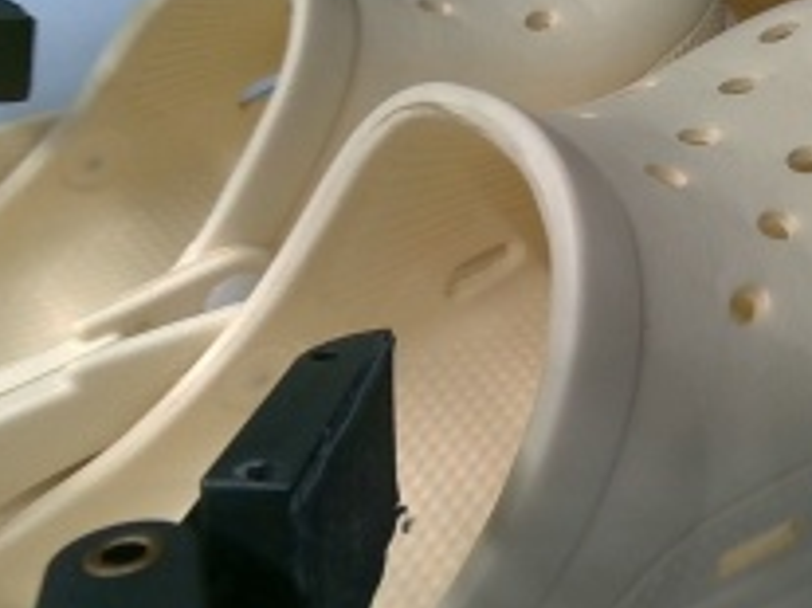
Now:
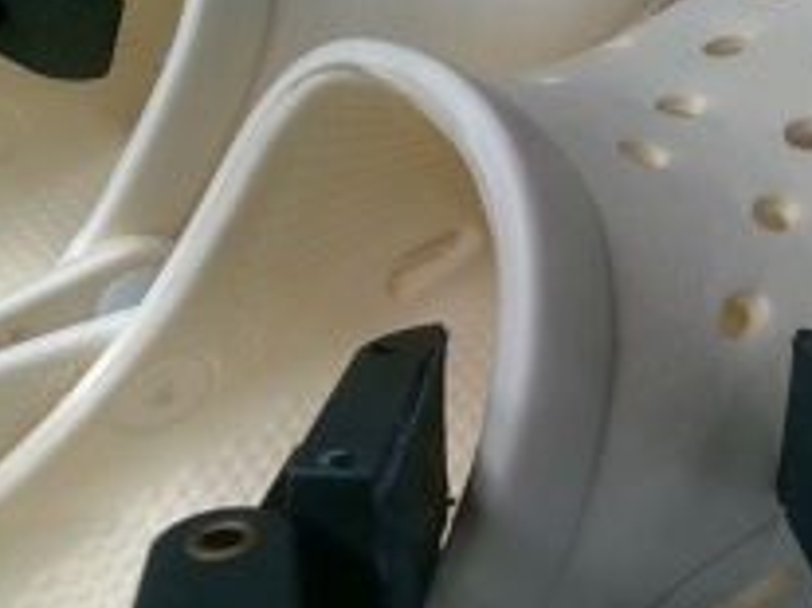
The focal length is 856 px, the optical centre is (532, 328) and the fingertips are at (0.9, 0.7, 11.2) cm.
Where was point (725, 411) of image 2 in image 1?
[734, 382]
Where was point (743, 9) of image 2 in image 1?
[753, 54]
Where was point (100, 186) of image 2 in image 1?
[202, 205]
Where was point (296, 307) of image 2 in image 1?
[372, 306]
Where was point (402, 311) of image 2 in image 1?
[456, 312]
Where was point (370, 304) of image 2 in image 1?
[432, 305]
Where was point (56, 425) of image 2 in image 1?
[173, 403]
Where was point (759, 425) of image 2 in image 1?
[762, 398]
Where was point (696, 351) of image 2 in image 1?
[709, 334]
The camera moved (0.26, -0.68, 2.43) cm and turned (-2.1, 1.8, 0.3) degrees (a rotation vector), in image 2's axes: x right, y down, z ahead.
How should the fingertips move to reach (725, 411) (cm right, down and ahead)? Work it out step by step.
In image 1: (734, 382)
Lens distortion: small
Without the rotation = (734, 382) rotated by (2.1, -1.8, -0.3) degrees = (706, 349)
Shift in y = 349 - 411 = -62 px
Pixels from centre = 349 - 328 = 21 px
Depth = (focal length · move down - pixels from centre · move ahead) / shift = (856 · (-0.68) - 21 · 2.43) / (-62) = (-582.08 - 51.03) / (-62) = -633.11 / (-62) = 10.2 cm
Right of the camera = (x - centre x) · depth / focal length = (725 - 532) · 10.2 / 856 = 2.3 cm
Down from the camera = (y - centre y) · depth / focal length = (411 - 328) · 10.2 / 856 = 1.0 cm
From the fingertips = (right, down, depth) - fingertips = (2.3, 1.0, 10.2) - (0.9, 0.7, 11.2) = (1.4, 0.3, -1.0) cm
If I closed now, would that point be between the fingertips? yes
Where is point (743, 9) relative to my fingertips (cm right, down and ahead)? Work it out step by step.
In image 1: (753, 54)
Lens distortion: small
Without the rotation = (753, 54) rotated by (2.1, -1.8, -0.3) degrees = (726, 20)
Shift in x = 726 - 743 = -17 px
Pixels from centre = 726 - 532 = 194 px
Depth = (focal length · move right - pixels from centre · move ahead) / shift = (856 · 0.26 - 194 · 2.43) / (-17) = (222.56 - 471.42) / (-17) = -248.86 / (-17) = 14.6 cm
Right of the camera = (x - centre x) · depth / focal length = (743 - 532) · 14.6 / 856 = 3.6 cm
Down from the camera = (y - centre y) · depth / focal length = (9 - 328) · 14.6 / 856 = -5.4 cm
From the fingertips = (right, down, depth) - fingertips = (3.6, -5.4, 14.6) - (0.9, 0.7, 11.2) = (2.7, -6.1, 3.4) cm
If I closed now, would that point be between the fingertips? no
